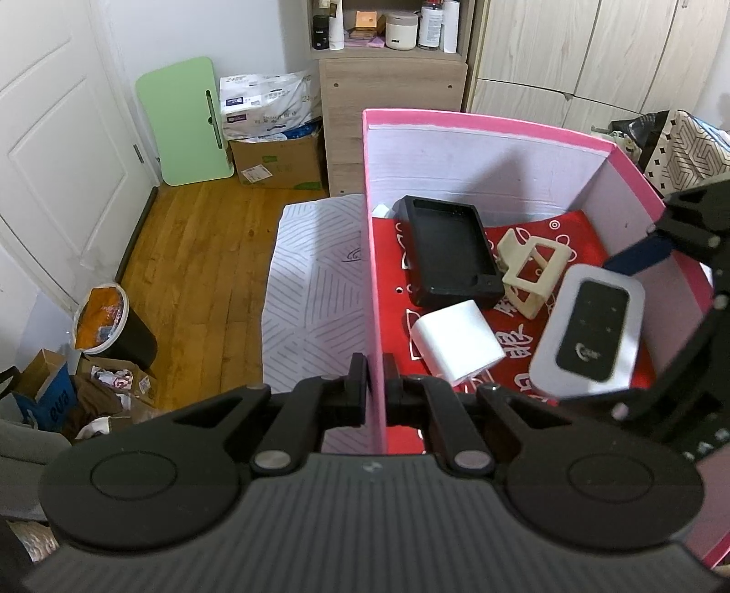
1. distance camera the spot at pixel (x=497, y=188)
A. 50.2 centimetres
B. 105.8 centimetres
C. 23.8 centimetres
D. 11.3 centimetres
C. 23.8 centimetres
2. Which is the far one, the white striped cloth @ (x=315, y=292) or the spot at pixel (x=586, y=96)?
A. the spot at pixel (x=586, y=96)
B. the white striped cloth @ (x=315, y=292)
A. the spot at pixel (x=586, y=96)
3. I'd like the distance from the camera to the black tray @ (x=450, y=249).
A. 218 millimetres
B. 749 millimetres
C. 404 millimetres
A. 218 millimetres
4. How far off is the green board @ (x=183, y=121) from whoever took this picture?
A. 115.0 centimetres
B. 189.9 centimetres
A. 115.0 centimetres
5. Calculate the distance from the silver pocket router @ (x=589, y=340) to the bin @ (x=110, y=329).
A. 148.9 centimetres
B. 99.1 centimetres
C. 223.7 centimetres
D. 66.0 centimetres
B. 99.1 centimetres
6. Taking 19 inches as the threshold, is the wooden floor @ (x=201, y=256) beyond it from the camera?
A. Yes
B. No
A. Yes
